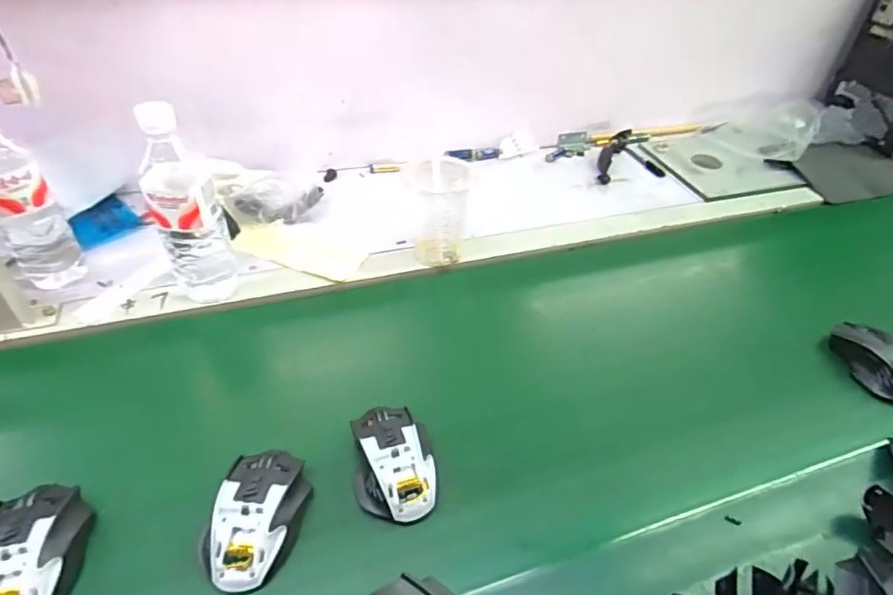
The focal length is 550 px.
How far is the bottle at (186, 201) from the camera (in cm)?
60.7
